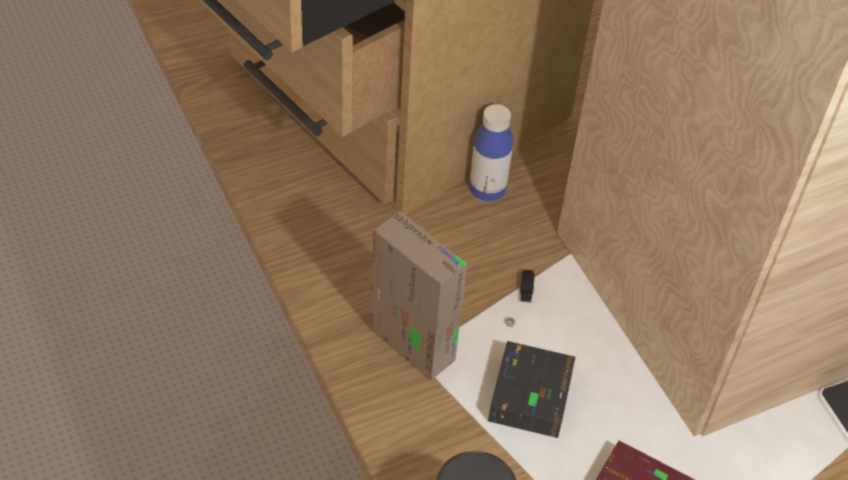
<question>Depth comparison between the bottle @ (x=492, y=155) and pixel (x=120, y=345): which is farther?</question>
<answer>Pixel (x=120, y=345).</answer>
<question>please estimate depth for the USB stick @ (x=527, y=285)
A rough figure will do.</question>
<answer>1.4 metres.</answer>
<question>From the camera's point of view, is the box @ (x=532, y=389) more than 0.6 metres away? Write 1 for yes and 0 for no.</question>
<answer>1</answer>
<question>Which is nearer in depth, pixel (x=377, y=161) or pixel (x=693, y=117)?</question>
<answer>Pixel (x=693, y=117).</answer>
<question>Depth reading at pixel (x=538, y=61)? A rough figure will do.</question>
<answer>1.5 metres.</answer>
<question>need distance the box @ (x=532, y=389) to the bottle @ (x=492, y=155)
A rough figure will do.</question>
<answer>0.3 metres.</answer>
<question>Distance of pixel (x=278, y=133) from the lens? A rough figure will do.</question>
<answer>1.6 metres.</answer>
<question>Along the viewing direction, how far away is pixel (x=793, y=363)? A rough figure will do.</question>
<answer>1.3 metres.</answer>
